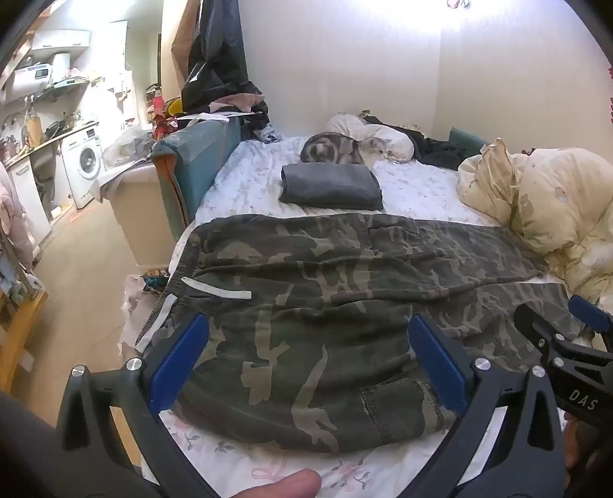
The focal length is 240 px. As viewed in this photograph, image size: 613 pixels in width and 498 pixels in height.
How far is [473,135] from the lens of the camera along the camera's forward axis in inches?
45.02

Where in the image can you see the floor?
[84,276]

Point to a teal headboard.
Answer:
(192,165)

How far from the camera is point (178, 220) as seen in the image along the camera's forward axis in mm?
502

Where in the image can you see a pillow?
(368,134)

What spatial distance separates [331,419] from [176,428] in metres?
0.18

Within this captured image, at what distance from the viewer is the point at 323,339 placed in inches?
12.24

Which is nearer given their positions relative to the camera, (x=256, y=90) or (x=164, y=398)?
(x=164, y=398)

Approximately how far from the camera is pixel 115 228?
1.32m

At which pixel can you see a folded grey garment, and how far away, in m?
[331, 186], 0.616 m

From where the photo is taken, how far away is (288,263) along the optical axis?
1.363ft

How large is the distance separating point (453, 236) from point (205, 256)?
598 mm

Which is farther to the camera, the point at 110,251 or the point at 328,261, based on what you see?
the point at 110,251

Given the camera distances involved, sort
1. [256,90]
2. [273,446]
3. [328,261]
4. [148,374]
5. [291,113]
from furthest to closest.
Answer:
[291,113]
[256,90]
[328,261]
[273,446]
[148,374]

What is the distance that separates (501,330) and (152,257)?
3.717 ft

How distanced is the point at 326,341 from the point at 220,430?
187mm

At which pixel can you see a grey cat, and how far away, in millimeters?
[341, 149], 898 millimeters

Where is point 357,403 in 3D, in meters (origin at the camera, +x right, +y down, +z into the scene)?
(0.058, 0.181, 0.227)

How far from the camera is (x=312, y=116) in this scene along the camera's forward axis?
1.50 meters

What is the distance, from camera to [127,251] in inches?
44.43

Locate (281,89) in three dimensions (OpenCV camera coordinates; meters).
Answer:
(-0.180, -1.088, 1.358)

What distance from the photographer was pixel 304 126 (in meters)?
1.54
